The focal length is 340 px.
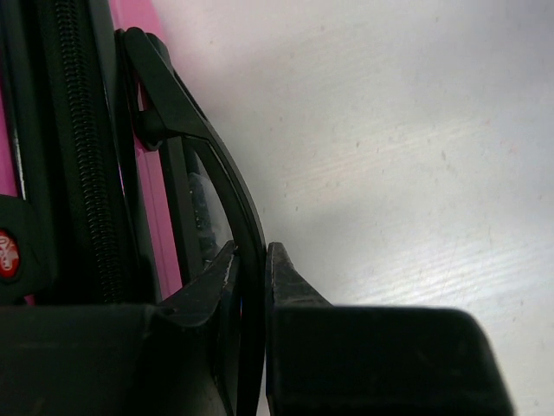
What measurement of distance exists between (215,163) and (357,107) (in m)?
0.12

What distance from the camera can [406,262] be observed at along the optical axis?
205 mm

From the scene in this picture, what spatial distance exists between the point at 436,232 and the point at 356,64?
113mm

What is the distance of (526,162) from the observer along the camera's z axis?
0.19 metres

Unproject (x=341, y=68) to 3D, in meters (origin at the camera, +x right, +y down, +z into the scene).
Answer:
(0.044, -0.089, 0.210)

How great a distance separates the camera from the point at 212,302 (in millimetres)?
82

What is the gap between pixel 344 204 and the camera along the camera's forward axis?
8.31 inches

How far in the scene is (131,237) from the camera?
0.393 ft

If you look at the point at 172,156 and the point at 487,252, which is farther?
the point at 487,252

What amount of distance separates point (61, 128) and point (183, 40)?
137 mm

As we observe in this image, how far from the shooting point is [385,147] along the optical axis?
20.6 centimetres

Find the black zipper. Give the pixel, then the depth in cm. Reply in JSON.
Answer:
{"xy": [81, 130], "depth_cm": 12.0}

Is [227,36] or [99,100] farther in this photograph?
[227,36]

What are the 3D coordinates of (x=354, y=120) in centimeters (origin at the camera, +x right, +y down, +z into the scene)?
(5.2, -5.6, 20.9)

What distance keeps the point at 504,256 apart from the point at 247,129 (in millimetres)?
173

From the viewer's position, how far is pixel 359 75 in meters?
0.21

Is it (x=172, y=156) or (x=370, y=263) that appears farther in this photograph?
(x=370, y=263)

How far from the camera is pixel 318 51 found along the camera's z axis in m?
0.21
